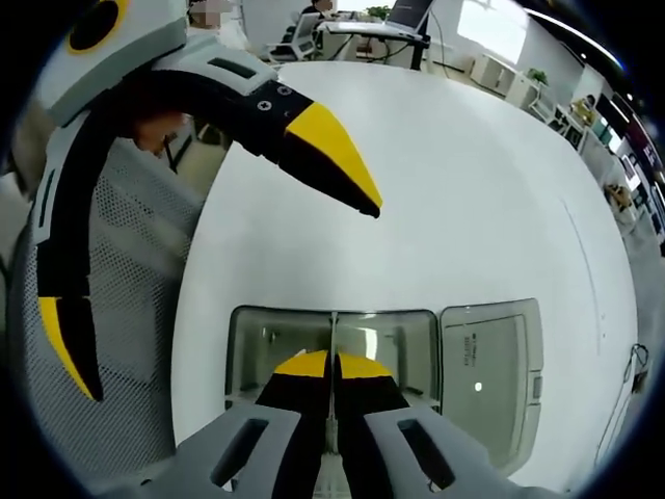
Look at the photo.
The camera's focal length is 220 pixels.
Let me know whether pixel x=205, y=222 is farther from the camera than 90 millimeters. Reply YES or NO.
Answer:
YES
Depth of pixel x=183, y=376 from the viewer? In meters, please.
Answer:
approx. 0.130 meters
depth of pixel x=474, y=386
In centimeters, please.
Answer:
approx. 10.7 centimeters
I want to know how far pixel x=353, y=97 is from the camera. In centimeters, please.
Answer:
approx. 30.5 centimeters
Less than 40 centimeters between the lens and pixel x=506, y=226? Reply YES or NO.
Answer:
YES
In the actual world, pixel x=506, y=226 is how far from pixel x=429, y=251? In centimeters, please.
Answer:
approx. 12.1 centimeters
